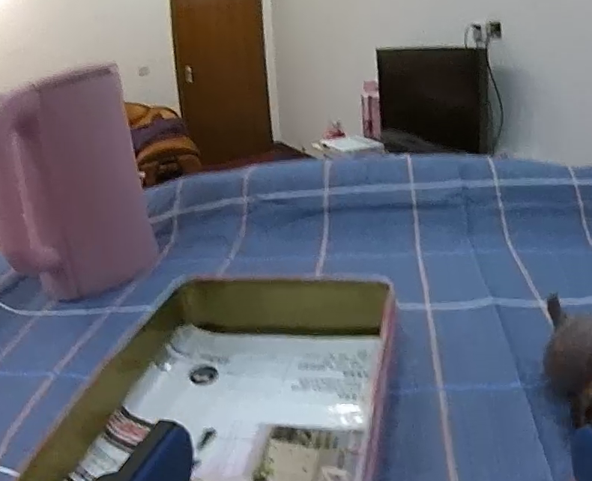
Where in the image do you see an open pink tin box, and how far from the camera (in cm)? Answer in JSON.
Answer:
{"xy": [244, 442], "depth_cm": 22.5}

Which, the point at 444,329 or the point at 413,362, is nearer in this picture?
the point at 413,362

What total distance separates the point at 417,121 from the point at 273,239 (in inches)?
65.95

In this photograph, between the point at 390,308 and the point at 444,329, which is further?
the point at 444,329

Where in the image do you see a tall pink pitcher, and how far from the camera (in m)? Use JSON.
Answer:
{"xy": [64, 187], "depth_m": 0.387}

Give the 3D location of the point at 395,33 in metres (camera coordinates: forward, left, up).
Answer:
(2.234, -0.482, 1.119)

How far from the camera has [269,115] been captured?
14.866ft

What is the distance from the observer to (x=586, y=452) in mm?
81

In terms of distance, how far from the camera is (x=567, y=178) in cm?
42.4

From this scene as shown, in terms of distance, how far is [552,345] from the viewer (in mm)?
215

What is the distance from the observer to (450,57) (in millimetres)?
1627

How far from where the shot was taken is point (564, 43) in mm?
1236

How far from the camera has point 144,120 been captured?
375.8 cm

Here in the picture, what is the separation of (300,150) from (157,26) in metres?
1.84

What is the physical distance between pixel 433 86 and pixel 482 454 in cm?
182.4

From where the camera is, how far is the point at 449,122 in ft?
5.73

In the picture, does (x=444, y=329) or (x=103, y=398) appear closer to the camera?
(x=103, y=398)

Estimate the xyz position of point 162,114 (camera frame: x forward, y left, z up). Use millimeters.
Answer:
(3796, 1190, 1106)

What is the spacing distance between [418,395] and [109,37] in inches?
173.00
